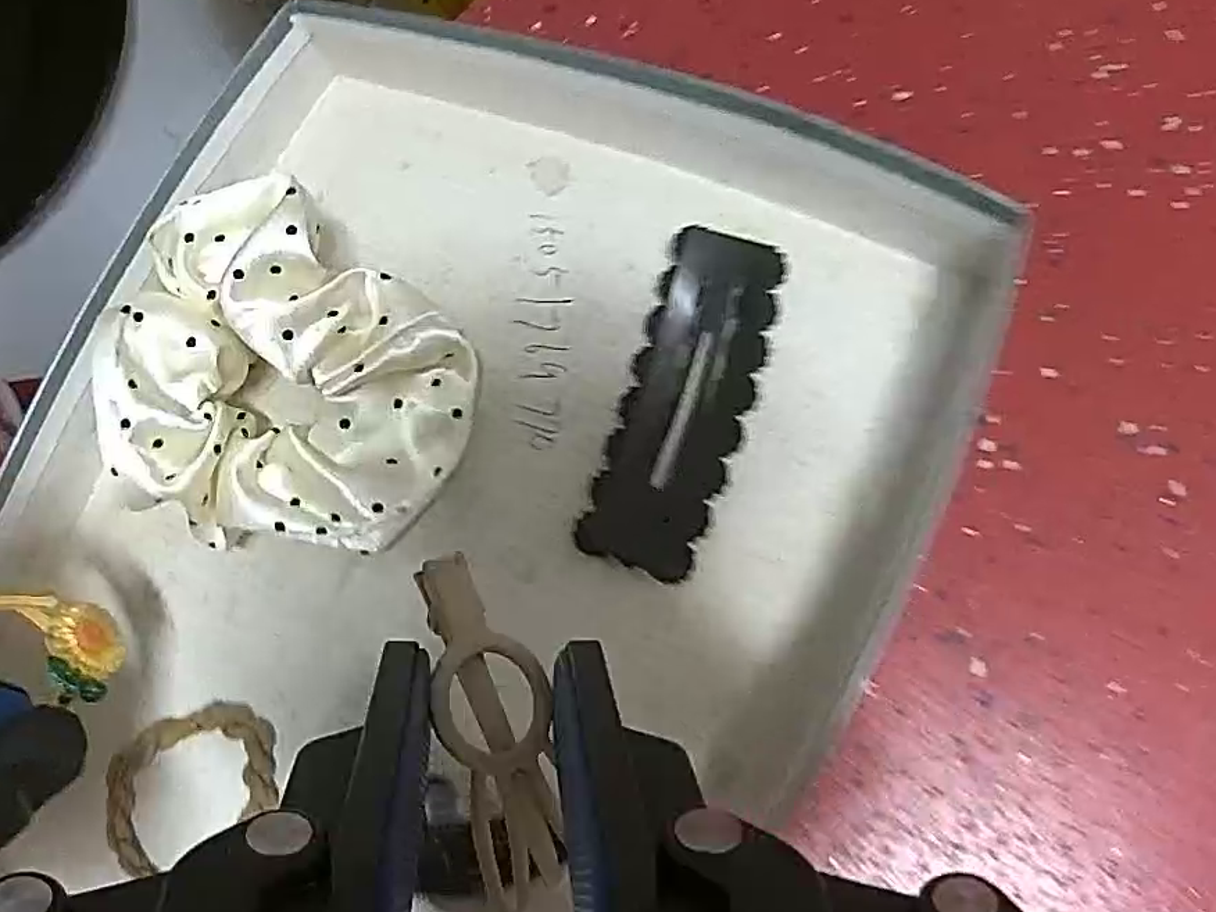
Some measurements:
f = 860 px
Operator: Quick one: in the image, is the cream polka-dot scrunchie near [286, 385] right of the black scalloped barrette near [682, 406] or left of it? Format: JSON
Robot: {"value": "left"}
Operator: Is the black scalloped barrette near [682, 406] broader than 2in? Format: JSON
Robot: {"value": false}
